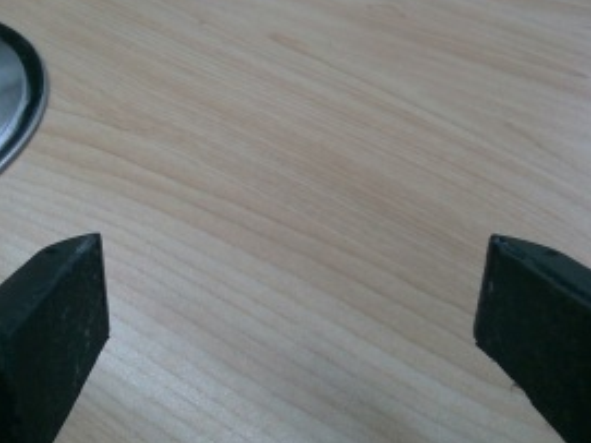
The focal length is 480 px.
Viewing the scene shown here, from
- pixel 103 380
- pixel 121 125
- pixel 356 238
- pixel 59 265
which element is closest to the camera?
pixel 59 265

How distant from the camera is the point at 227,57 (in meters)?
0.224

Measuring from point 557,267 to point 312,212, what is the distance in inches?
3.81

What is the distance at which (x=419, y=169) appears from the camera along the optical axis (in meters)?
0.193

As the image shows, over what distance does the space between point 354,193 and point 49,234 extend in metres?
0.110

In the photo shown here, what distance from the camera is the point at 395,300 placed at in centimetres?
15.6

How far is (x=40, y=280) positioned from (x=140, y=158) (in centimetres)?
11.6

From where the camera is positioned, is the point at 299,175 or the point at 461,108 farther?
the point at 461,108

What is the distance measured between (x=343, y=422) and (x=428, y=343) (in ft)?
0.121

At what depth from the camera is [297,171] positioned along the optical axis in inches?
7.28

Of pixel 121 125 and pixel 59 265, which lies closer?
pixel 59 265

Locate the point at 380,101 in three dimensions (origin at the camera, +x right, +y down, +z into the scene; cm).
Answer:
(3.7, -5.3, 21.6)

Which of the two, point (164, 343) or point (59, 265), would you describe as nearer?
point (59, 265)

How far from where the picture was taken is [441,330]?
0.151 m

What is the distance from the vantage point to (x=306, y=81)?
21.9cm

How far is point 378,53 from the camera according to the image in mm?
238

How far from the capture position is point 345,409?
0.133 meters

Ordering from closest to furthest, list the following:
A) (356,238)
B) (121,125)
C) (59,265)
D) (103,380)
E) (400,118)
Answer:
(59,265), (103,380), (356,238), (121,125), (400,118)

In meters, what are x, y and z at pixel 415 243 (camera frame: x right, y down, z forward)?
(0.041, 0.008, 0.171)

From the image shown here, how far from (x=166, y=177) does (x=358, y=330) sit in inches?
3.49

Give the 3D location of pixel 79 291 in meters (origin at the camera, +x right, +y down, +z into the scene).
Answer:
(-0.038, 0.012, 0.080)

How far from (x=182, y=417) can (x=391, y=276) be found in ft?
0.262

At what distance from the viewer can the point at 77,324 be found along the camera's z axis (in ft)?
0.255
